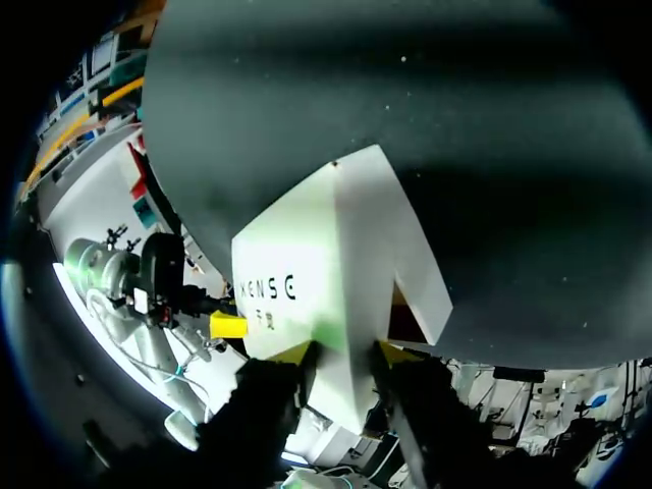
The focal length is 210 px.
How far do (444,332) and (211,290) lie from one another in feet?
10.406

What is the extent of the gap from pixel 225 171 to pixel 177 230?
111.0 centimetres

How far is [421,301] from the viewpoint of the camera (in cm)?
13.6

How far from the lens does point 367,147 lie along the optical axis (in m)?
0.115

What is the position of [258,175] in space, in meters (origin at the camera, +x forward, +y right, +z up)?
(0.191, -0.082, 0.085)

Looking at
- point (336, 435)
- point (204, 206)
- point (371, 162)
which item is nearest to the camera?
point (371, 162)

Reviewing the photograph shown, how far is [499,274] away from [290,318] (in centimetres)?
14.7

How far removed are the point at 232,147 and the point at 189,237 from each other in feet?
8.552

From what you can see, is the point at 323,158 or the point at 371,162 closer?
the point at 371,162

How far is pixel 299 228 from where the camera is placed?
12.5 centimetres

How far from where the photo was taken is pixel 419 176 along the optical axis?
0.363 ft

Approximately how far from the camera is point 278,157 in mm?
160

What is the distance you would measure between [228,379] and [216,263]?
2922 millimetres

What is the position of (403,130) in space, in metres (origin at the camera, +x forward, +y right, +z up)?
(0.096, 0.034, 0.070)

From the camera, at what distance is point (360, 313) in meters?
0.109

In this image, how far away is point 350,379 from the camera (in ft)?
0.353

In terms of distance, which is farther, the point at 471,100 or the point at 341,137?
the point at 341,137

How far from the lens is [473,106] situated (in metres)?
0.066

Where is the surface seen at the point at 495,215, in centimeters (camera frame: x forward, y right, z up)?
(9.6, 8.8, 2.5)

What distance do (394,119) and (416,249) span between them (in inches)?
3.15

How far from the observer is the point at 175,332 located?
3.777 feet

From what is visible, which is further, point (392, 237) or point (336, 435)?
point (336, 435)

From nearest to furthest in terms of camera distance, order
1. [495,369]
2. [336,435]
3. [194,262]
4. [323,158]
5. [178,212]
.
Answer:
[323,158] → [178,212] → [495,369] → [194,262] → [336,435]
